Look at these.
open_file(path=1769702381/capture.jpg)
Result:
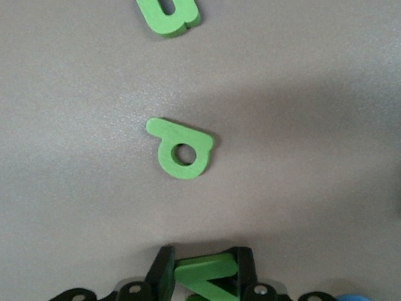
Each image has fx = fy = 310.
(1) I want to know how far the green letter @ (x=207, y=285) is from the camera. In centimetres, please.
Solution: Looks like 15.0 cm.
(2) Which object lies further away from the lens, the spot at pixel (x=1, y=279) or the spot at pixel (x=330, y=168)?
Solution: The more distant is the spot at pixel (x=1, y=279).
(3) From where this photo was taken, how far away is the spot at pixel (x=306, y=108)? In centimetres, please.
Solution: Somewhere near 14.2 cm.
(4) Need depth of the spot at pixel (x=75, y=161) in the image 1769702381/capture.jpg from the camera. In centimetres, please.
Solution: Looks like 16.0 cm.
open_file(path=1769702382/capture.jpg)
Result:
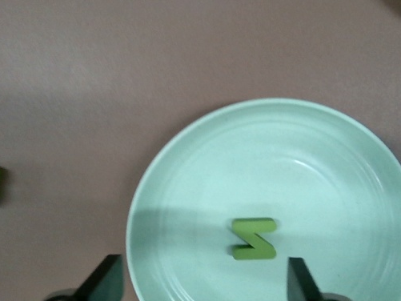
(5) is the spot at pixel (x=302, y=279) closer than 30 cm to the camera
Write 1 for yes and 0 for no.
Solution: 1
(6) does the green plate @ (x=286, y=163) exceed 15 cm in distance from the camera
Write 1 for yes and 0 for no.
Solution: 1
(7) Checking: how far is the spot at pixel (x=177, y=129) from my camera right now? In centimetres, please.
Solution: 22.4 cm or so.
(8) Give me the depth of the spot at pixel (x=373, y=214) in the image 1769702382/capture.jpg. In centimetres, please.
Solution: 20.7 cm from the camera.
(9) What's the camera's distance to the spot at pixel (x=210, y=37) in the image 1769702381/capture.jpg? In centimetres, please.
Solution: Depth: 14.5 cm.
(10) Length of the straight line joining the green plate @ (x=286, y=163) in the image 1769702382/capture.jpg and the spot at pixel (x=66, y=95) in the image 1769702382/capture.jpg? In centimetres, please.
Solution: It's about 16.2 cm.
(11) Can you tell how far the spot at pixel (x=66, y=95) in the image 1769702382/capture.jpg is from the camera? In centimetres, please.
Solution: I'd estimate 22.6 cm.
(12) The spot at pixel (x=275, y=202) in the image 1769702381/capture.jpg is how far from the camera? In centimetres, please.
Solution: It's roughly 14.9 cm from the lens.
